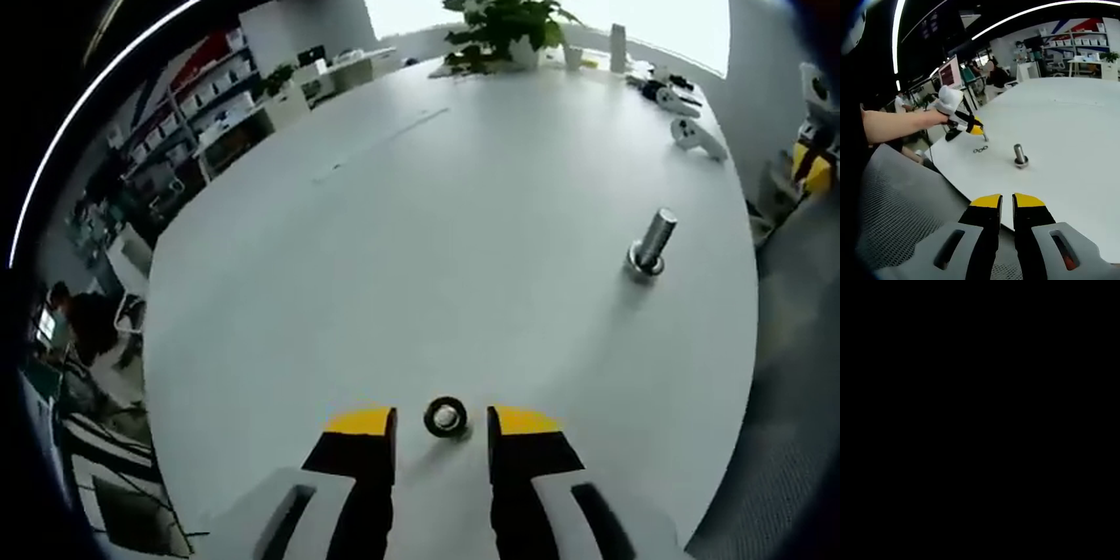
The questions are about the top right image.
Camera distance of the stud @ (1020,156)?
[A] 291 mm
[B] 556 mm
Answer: A
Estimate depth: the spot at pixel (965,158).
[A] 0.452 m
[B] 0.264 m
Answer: A
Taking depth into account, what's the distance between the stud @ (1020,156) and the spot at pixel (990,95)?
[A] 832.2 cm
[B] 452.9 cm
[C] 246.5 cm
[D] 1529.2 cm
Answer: C
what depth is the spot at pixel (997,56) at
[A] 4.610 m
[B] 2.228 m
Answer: A
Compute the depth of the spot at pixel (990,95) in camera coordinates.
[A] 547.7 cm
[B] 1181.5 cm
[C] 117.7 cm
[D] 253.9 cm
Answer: D
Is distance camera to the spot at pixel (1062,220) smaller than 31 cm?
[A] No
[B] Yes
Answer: B
